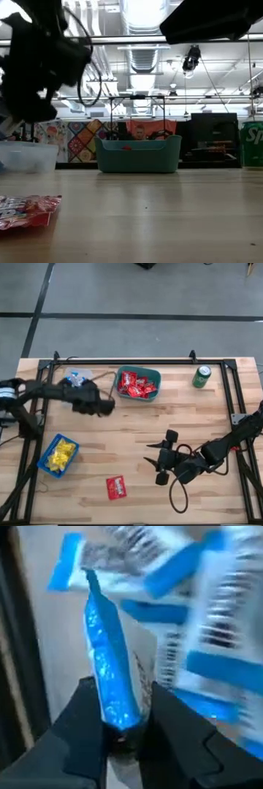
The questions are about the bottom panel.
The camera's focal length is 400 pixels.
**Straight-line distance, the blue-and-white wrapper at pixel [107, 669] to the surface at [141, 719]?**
~1.2 centimetres

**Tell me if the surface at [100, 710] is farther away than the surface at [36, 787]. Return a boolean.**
true

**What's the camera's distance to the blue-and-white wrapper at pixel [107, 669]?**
~8.0 centimetres

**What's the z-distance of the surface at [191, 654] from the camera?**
~17.4 centimetres

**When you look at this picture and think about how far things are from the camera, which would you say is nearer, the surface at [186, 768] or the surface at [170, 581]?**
the surface at [186, 768]

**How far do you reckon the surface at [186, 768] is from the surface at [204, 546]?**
~13.2 centimetres

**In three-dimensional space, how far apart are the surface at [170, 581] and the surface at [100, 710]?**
~11.6 centimetres

